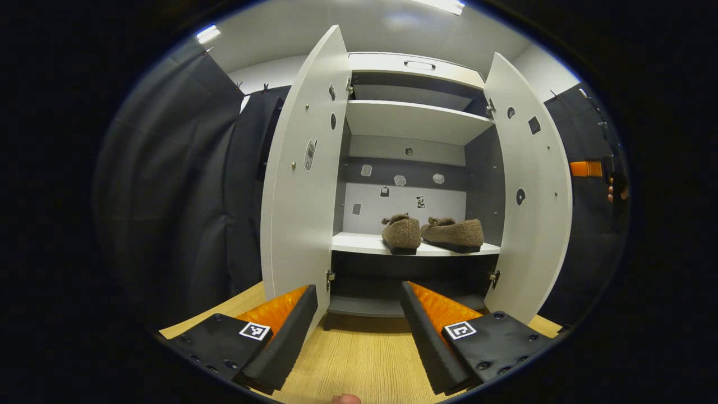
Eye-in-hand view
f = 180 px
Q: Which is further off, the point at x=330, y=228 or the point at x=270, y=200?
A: the point at x=330, y=228
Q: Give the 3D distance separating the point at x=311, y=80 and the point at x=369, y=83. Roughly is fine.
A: 46 centimetres
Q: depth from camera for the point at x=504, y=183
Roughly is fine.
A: 39 centimetres
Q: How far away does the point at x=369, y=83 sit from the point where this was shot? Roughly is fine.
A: 52 centimetres
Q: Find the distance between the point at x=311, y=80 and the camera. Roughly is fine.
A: 19 centimetres
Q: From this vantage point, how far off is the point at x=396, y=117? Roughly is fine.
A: 52 centimetres
